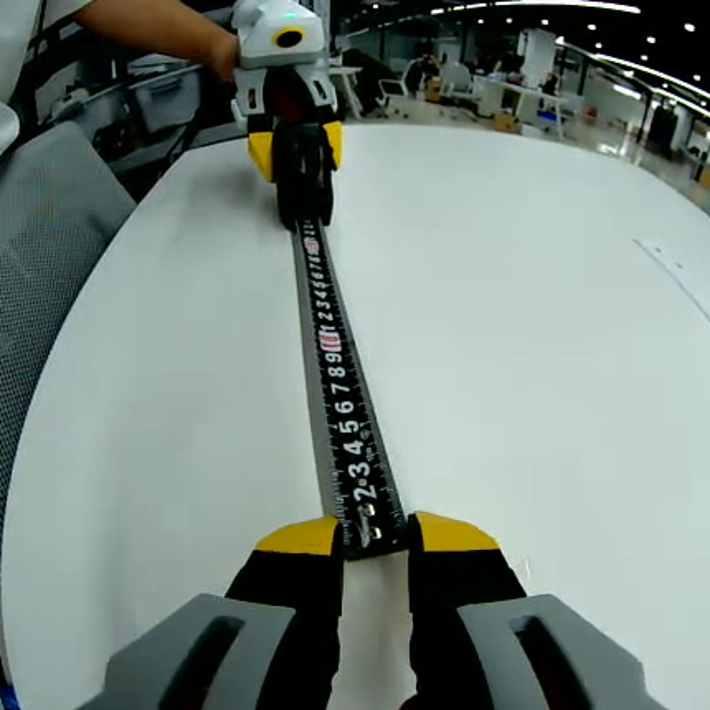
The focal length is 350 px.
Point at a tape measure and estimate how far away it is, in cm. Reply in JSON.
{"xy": [349, 446], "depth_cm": 13.9}
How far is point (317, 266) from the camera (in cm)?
22.5
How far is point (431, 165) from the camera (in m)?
0.398
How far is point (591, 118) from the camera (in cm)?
364.5
